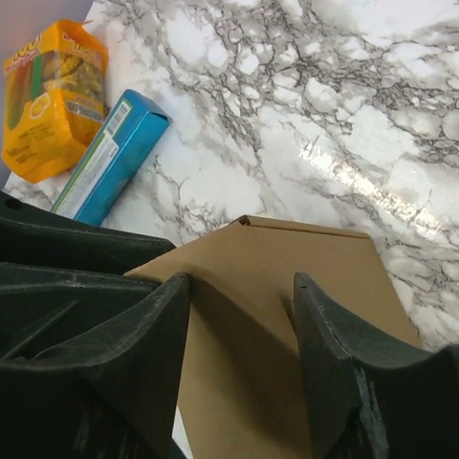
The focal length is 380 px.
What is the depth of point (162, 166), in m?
0.428
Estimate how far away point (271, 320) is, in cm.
14.6
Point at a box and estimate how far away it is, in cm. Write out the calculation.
Position in the image: (136, 123)
Edges: (88, 147), (132, 177)
Size in the image = sqrt((132 - 88)^2 + (177 - 147)^2) = 53 px
True size: about 5.9 cm
Distance from the camera = focal length * true size / size in the image = 380 * 5.9 / 53 = 42.3 cm
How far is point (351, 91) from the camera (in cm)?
33.0
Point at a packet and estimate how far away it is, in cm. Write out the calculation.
Position in the image: (54, 112)
Edges: (54, 175), (55, 23)
Size in the image = sqrt((55 - 54)^2 + (175 - 23)^2) = 152 px
True size: about 17.9 cm
Distance from the camera = focal length * true size / size in the image = 380 * 17.9 / 152 = 44.7 cm
